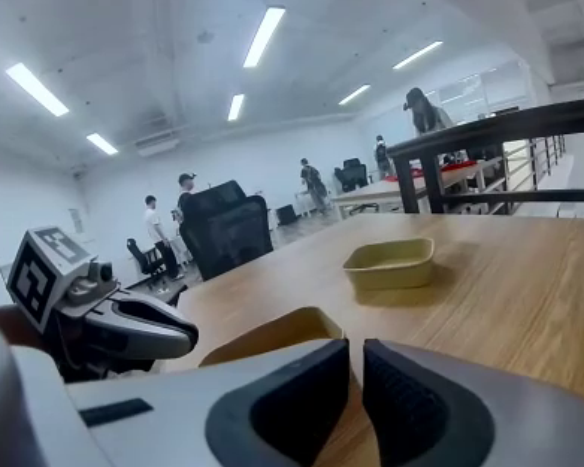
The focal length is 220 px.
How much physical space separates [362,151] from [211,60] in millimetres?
4214

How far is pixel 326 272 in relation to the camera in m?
0.53

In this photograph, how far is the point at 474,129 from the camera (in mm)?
459

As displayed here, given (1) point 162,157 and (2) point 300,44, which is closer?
(2) point 300,44

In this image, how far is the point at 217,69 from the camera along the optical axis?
11.952ft

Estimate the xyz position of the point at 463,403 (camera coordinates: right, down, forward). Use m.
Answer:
(0.044, 0.050, 0.042)

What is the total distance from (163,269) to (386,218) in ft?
18.55

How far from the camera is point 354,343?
274mm

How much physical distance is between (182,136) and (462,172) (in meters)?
5.87

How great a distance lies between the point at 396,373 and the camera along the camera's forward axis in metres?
0.07

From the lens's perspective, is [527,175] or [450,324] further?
[527,175]

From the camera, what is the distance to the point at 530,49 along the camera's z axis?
5.540ft

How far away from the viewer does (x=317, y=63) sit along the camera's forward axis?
13.823 feet

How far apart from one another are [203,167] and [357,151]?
404.5 centimetres

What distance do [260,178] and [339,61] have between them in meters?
3.37

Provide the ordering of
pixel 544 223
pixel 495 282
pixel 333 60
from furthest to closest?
pixel 333 60, pixel 544 223, pixel 495 282

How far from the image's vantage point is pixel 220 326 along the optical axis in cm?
46.9

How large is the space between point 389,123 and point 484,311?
6.20 m

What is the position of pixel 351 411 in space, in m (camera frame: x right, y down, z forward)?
(0.048, 0.177, 0.185)

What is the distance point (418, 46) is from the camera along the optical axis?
327.1cm

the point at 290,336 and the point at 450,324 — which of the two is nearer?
the point at 450,324

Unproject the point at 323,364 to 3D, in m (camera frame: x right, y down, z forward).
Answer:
(0.010, 0.053, 0.083)

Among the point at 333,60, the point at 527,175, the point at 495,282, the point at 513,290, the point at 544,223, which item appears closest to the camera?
the point at 513,290
